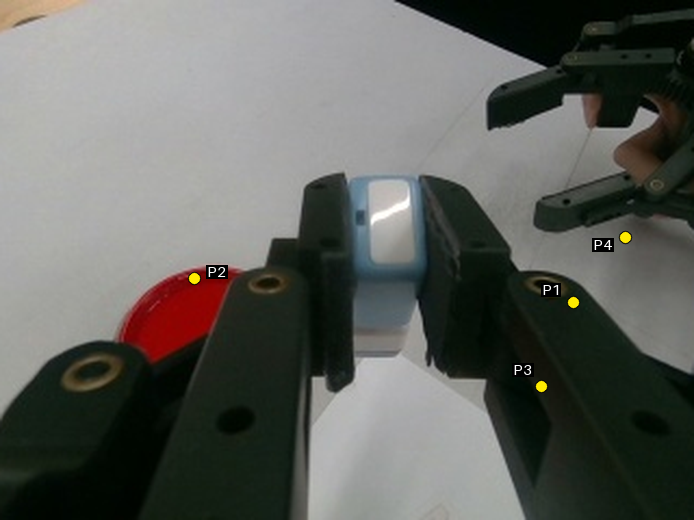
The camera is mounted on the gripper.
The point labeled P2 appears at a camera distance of 217 mm.
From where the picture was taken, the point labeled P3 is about 65 mm away.
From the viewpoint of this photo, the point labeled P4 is 310 mm away.
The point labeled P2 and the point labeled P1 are 178 mm apart.
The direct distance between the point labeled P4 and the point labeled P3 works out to 293 mm.
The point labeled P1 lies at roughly 74 mm from the camera.
